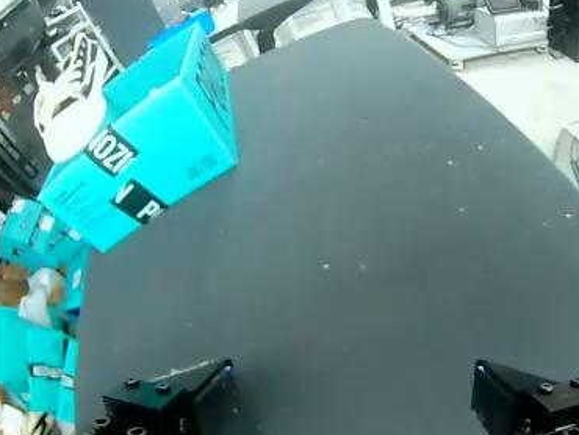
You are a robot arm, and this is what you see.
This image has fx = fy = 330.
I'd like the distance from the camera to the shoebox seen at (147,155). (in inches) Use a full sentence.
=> The distance between the lens and the shoebox seen at (147,155) is 16.3 inches.
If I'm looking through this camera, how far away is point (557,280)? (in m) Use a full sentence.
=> Seen from the camera, point (557,280) lies at a depth of 0.202 meters.
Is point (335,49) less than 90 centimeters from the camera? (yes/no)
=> yes
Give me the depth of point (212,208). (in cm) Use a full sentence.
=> The depth of point (212,208) is 43.4 centimeters.
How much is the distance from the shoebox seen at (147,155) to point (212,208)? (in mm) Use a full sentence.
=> distance from the shoebox seen at (147,155) to point (212,208) is roughly 118 millimeters
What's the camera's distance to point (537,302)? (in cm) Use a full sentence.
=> Point (537,302) appears at a camera distance of 20.2 centimeters.
